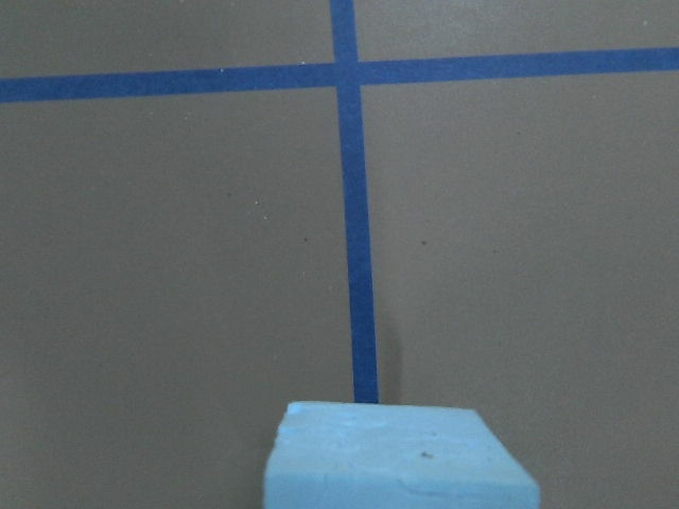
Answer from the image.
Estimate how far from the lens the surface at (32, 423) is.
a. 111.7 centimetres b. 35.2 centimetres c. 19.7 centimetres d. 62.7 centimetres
c.
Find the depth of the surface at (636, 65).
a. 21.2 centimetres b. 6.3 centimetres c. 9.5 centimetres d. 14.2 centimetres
a.
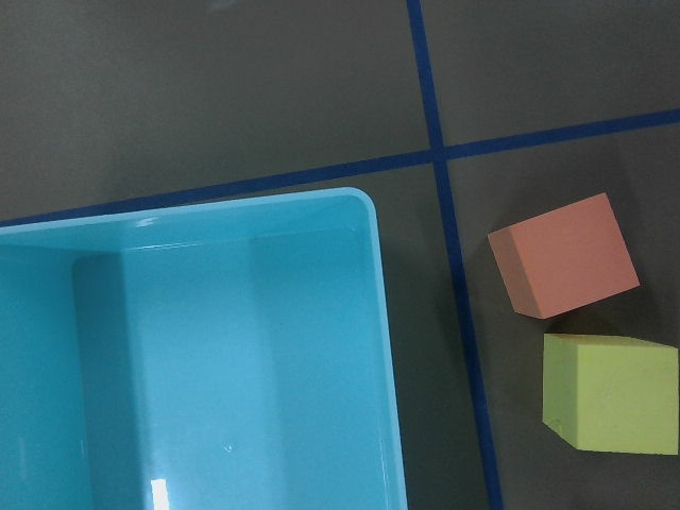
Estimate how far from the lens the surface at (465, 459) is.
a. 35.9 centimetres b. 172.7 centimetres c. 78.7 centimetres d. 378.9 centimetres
a.
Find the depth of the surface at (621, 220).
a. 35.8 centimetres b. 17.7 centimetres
a.
